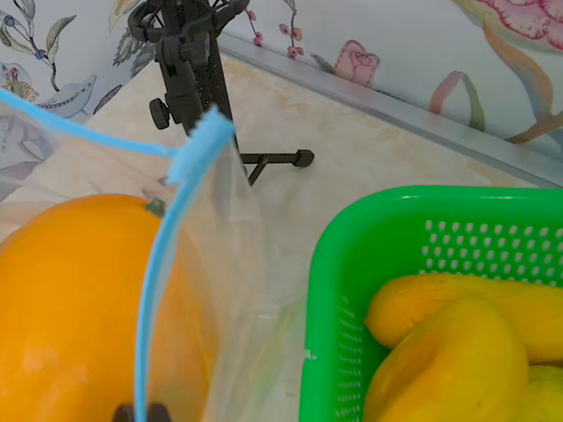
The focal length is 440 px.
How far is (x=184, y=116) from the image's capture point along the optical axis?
31.2cm

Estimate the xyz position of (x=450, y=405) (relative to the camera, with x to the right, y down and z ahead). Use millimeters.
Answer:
(81, 93, 272)

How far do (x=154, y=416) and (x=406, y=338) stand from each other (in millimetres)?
235

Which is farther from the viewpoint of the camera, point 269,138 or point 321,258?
point 269,138

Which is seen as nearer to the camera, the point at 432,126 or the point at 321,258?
the point at 321,258

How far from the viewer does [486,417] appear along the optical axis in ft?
0.898

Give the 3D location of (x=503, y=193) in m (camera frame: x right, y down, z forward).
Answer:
(0.123, -0.011, 0.311)

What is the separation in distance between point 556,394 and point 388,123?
27.1cm

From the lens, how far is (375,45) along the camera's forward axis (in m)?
0.481

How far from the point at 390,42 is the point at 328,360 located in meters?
0.313

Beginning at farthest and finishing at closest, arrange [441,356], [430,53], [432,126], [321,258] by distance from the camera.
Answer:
1. [432,126]
2. [430,53]
3. [321,258]
4. [441,356]

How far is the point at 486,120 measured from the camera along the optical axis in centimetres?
47.3

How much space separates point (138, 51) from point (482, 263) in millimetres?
512

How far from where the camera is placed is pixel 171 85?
29.2cm

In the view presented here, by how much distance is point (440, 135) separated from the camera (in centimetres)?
47.9

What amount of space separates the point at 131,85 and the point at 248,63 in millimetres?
157

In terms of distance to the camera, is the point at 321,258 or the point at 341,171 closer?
the point at 321,258

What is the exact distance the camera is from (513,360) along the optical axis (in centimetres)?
27.2

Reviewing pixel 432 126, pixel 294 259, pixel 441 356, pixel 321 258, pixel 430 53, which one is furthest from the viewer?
pixel 432 126

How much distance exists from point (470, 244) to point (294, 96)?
0.253 metres

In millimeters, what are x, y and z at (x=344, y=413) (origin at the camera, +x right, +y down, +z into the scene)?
(31, 105, 276)

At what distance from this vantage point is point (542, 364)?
318 millimetres

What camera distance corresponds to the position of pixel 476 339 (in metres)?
0.271
